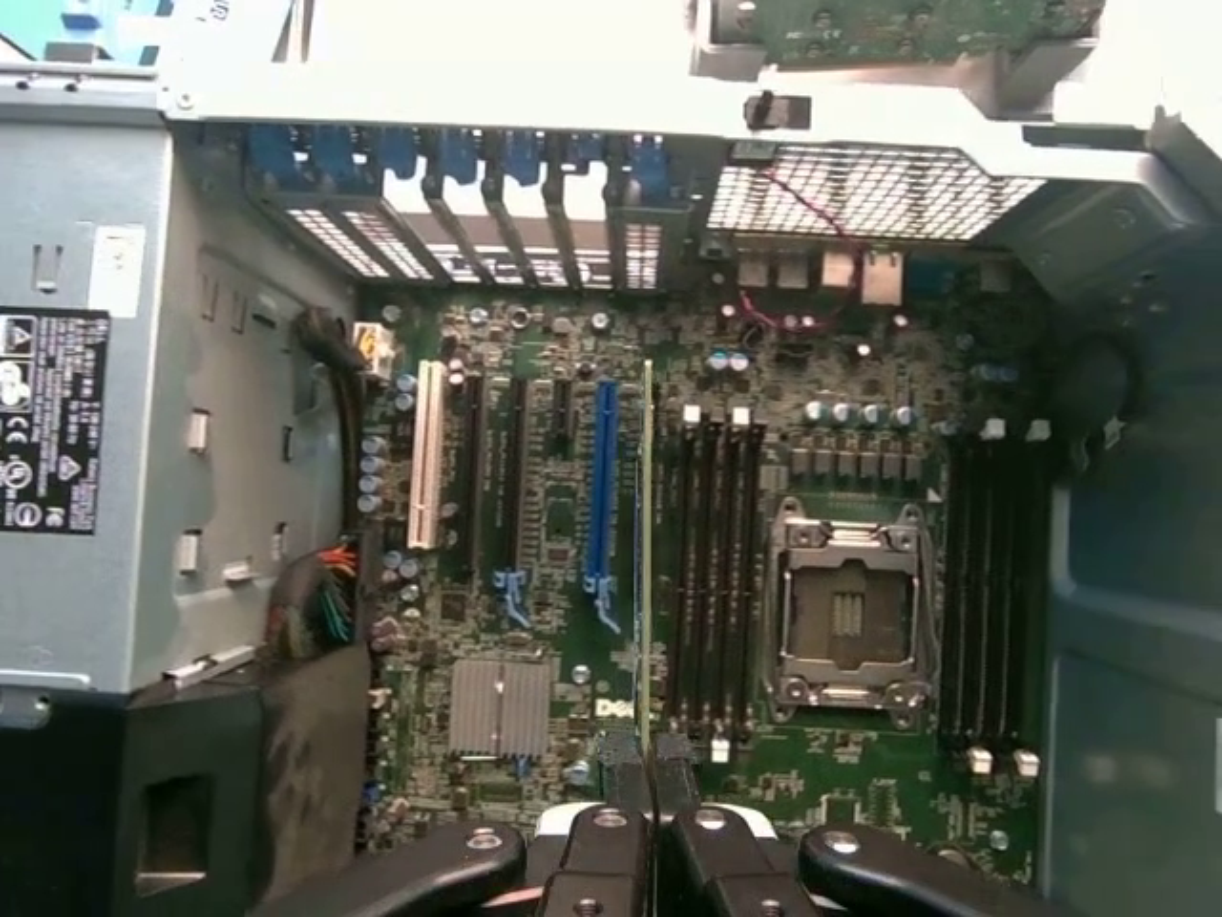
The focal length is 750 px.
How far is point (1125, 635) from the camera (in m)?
0.290
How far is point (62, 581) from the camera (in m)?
0.210
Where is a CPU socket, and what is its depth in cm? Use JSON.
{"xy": [850, 591], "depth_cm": 34.5}
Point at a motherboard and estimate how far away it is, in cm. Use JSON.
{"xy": [718, 516], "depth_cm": 34.8}
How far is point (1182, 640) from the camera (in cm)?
26.0
